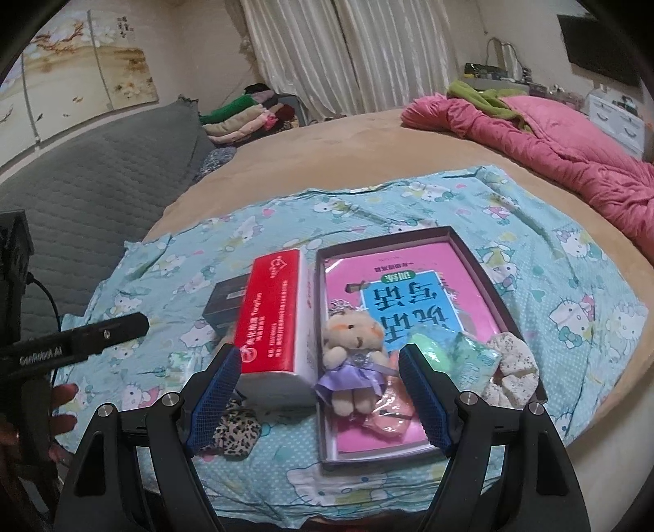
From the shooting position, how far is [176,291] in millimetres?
489

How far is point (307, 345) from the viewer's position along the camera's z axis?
24.9cm

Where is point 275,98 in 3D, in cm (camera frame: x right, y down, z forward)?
(-47.5, -182.7, 203.0)

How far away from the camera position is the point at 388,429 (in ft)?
0.632

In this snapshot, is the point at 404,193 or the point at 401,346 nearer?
the point at 401,346

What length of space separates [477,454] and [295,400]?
0.741 ft

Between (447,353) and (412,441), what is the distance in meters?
0.092

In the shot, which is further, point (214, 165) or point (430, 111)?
point (214, 165)

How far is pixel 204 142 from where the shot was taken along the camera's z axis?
1492mm

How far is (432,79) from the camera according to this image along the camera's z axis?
2.036 metres

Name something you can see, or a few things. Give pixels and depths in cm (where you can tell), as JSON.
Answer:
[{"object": "glossy red tissue pack", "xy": [271, 315], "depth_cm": 25.4}, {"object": "fuzzy leopard-spot scrunchie", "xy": [234, 430], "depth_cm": 23.4}, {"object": "crinkled white scrunchie", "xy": [515, 373], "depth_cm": 18.3}, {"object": "cartoon-print cotton sheet", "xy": [408, 213], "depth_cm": 48.0}, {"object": "smooth mint sponge", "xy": [429, 352]}, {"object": "lilac dress", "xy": [353, 356], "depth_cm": 22.8}]

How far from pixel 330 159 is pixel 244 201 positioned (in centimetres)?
34.2

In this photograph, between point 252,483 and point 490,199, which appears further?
point 490,199

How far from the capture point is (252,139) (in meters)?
1.691

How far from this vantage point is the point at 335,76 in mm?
2058

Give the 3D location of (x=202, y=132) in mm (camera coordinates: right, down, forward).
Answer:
(-876, -1071, 1456)

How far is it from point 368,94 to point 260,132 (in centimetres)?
144.6

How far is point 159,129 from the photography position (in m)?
1.038
